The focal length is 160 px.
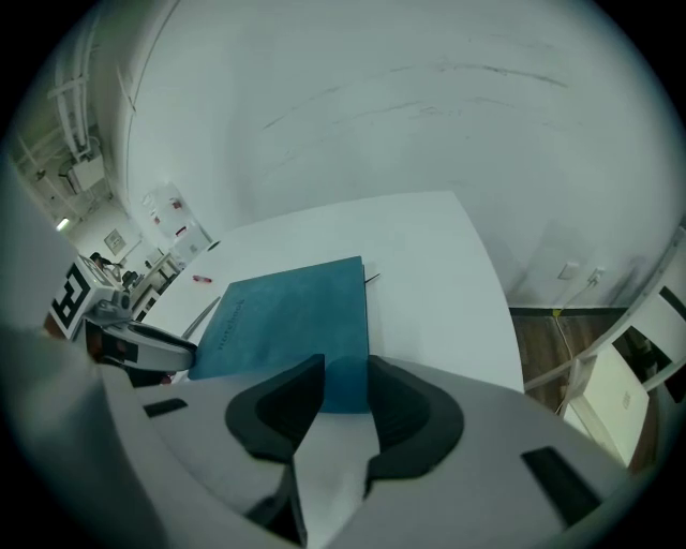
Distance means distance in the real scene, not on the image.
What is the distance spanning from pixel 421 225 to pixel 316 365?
233 millimetres

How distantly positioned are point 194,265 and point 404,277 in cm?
69.6

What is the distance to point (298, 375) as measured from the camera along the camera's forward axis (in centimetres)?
7.4

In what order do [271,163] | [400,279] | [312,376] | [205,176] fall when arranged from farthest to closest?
[205,176] > [271,163] > [400,279] > [312,376]

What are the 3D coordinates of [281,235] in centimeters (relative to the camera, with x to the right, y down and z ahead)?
(-15.0, -9.5, 36.4)

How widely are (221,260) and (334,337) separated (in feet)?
1.444

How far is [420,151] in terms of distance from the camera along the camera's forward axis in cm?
38.7

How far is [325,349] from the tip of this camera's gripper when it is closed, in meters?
0.020

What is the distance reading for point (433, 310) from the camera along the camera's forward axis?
0.433 ft

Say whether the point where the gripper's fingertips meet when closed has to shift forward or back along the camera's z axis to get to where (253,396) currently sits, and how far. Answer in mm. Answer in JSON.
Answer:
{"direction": "back", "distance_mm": 56}

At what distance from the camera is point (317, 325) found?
13.4cm

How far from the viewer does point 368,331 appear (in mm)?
132

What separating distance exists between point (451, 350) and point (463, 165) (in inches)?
21.08

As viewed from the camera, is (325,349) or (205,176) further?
(205,176)

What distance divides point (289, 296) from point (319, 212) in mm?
300

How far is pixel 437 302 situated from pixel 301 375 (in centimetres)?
12.7

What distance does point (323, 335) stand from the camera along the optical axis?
129mm

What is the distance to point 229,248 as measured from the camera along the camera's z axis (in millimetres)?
443

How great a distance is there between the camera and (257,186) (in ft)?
2.179

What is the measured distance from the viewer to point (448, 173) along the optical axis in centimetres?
39.5

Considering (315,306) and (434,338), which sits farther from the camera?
(315,306)

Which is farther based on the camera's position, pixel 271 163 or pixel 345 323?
pixel 271 163

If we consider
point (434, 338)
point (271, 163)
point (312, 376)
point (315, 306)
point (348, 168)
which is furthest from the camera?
point (271, 163)

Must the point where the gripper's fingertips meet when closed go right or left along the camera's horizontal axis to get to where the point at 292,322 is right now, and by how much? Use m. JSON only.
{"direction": "left", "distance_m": 0.041}

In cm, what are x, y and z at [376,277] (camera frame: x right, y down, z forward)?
(3.7, 0.2, 18.1)

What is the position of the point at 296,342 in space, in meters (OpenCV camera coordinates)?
(-0.041, 0.058, 0.131)

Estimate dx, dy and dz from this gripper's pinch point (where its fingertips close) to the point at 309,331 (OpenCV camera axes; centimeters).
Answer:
(-2.3, -0.4, 2.7)
